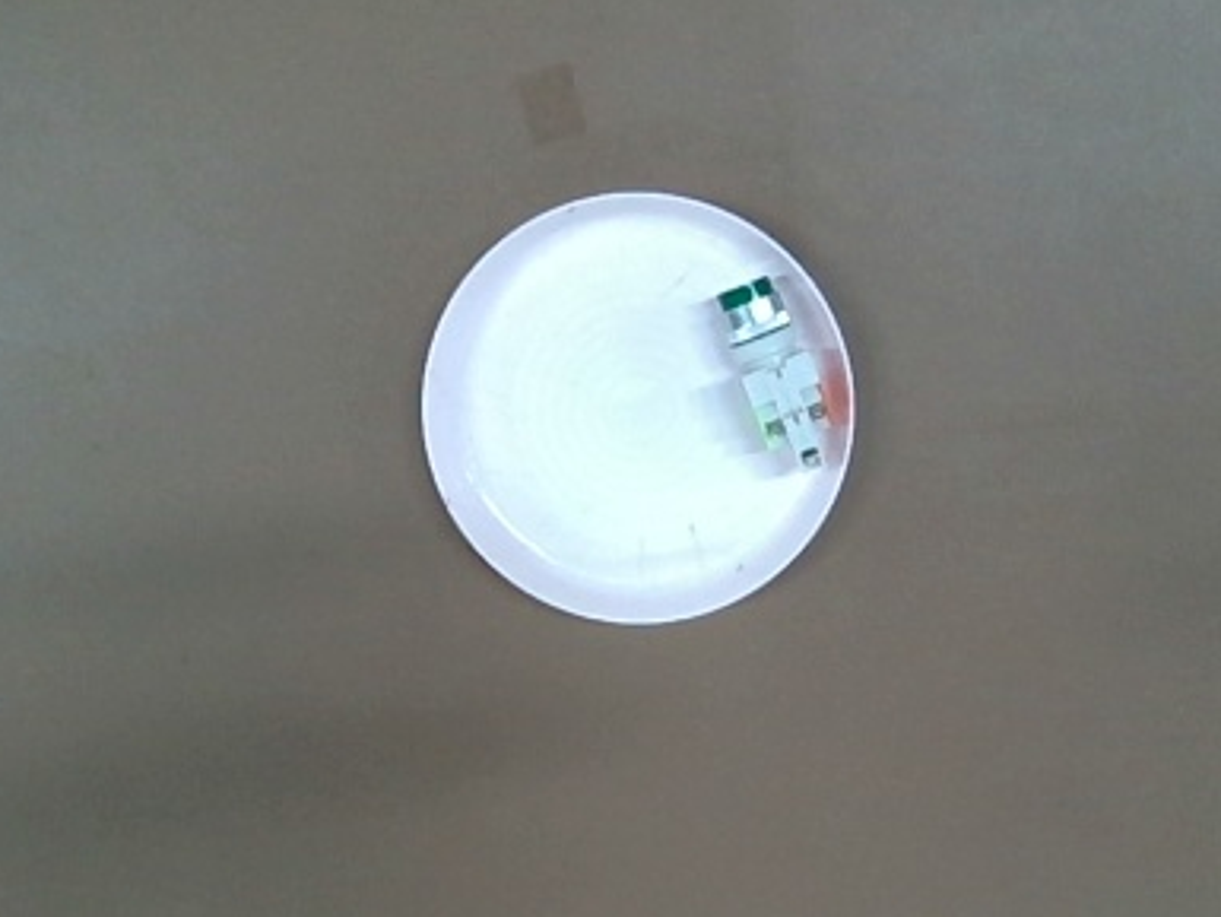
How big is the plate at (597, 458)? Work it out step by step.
Real span ≈ 18.7 cm
Edges: (639, 195), (639, 623)
Span in the image = 623 - 195 = 428 px
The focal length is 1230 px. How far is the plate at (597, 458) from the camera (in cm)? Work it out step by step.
Distance from the camera = focal length * real span / span in the image = 1230 * 18.7 / 428 = 53.7 cm
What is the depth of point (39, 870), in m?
0.589
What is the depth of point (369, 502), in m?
0.554
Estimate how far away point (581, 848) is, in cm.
58.2
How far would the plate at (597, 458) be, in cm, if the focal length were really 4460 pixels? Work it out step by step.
Distance from the camera = focal length * real span / span in the image = 4460 * 18.7 / 428 = 194.9 cm
